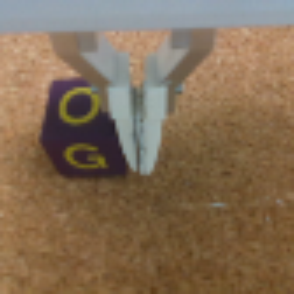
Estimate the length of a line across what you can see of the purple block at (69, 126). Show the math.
Actual size ~ 3.0 cm
Edge pixels: (43, 126), (113, 126)
Size in the image = 113 - 43 = 70 px
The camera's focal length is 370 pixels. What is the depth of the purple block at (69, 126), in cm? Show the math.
Depth = focal length * actual size / size in the image = 370 * 3.0 / 70 = 15.9 cm
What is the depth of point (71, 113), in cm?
15.7
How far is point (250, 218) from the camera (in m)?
0.183
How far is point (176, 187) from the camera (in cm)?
18.9
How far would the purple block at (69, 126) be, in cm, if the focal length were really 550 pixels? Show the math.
Depth = focal length * actual size / size in the image = 550 * 3.0 / 70 = 23.6 cm
